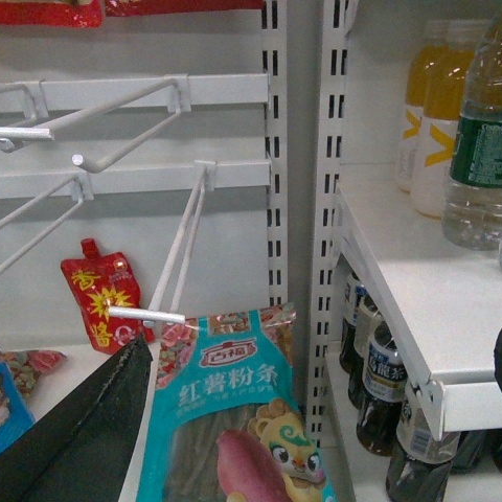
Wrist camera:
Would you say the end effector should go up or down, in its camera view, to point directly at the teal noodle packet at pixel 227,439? down
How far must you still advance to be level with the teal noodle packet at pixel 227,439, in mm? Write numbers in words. two hundred five millimetres
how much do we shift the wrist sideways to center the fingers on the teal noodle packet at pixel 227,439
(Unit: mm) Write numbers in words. left: sixty-six millimetres
